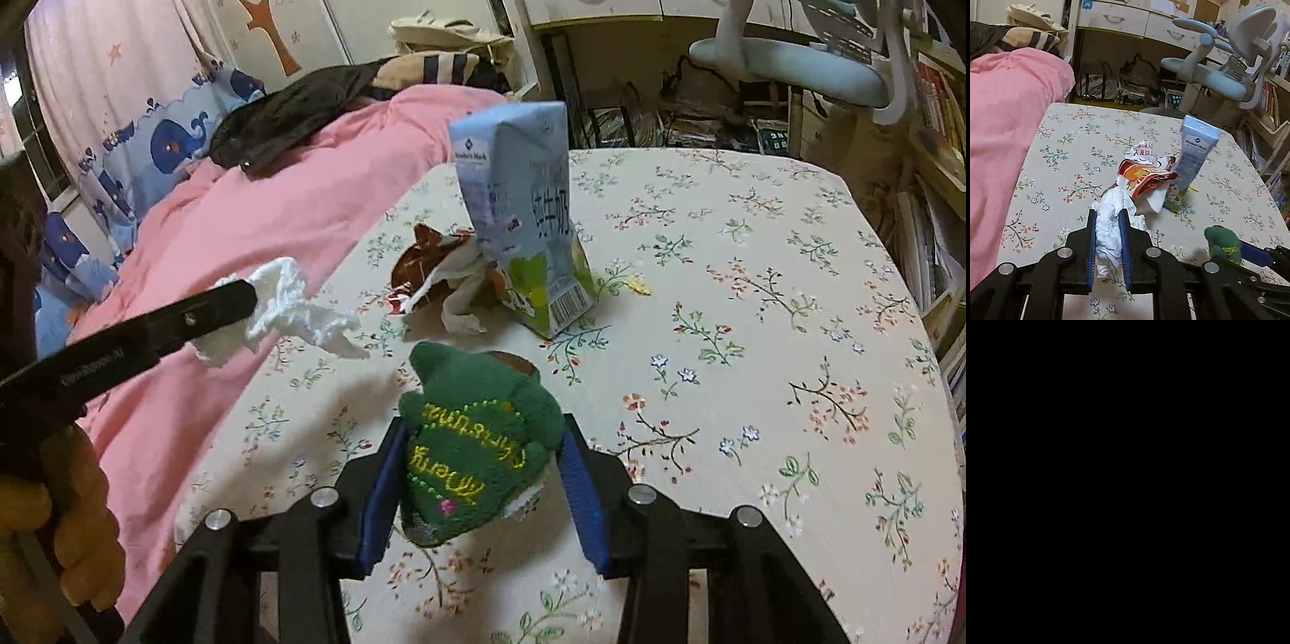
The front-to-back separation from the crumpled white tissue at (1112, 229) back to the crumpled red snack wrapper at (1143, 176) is 3.9 inches.
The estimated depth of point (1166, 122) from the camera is 18.6 inches.
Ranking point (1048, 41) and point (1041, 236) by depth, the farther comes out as point (1048, 41).
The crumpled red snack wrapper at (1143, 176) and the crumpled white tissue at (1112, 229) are 4.2 inches apart.
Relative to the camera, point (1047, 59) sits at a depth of 20.9 inches.
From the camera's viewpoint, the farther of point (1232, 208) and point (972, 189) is point (1232, 208).
